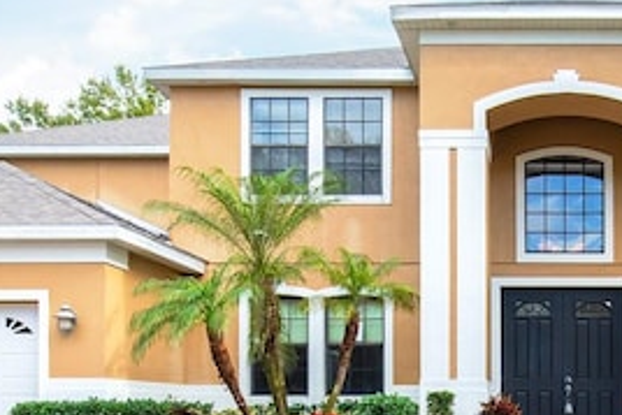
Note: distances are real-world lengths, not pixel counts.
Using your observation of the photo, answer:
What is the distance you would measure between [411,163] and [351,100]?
4.47 feet

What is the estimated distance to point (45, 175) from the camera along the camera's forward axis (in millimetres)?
19240

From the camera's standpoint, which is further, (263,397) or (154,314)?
(263,397)

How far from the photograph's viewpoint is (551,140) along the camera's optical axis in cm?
1733

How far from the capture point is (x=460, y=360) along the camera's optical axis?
1461 cm

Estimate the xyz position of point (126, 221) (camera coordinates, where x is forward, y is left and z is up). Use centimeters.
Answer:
(1769, 299, -23)

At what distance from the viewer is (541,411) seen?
16688mm

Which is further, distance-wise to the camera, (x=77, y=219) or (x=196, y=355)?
(x=196, y=355)

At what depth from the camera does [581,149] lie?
17.3 meters

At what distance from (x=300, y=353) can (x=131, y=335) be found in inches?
124

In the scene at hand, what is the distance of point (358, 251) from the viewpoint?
17127 millimetres

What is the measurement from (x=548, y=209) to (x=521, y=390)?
2.89 metres

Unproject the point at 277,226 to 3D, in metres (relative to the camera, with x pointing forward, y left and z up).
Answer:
(13.33, 0.41, -0.23)

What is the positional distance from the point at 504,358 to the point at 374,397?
3.93 metres

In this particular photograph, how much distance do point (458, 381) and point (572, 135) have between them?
192 inches

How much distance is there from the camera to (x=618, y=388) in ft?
54.7

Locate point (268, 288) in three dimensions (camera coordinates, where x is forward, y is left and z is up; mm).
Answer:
(13291, 525, -994)

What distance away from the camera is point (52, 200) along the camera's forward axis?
15085 mm

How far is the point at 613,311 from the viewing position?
55.6 feet

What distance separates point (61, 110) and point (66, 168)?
1962 cm
